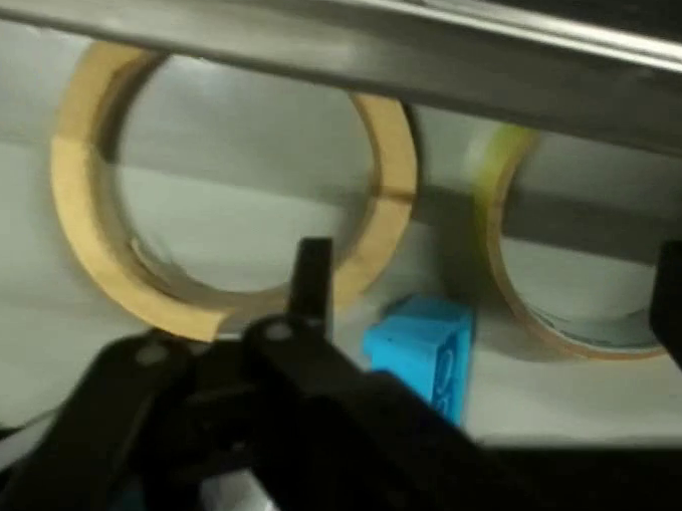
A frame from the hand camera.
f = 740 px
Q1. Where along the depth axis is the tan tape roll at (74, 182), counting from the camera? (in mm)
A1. From where the picture was taken, the tan tape roll at (74, 182) is about 225 millimeters away.

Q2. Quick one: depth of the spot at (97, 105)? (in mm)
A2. From where the picture was taken, the spot at (97, 105) is about 219 millimeters away.

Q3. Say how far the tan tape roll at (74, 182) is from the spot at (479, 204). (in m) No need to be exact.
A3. Going straight from the tan tape roll at (74, 182) to the spot at (479, 204) covers 0.12 meters.

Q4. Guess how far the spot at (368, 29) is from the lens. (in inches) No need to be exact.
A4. From the viewpoint of this photo, the spot at (368, 29) is 7 inches away.

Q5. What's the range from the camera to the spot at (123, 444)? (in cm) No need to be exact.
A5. From the viewpoint of this photo, the spot at (123, 444) is 9 centimeters away.

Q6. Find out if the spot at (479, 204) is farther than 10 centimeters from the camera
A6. Yes

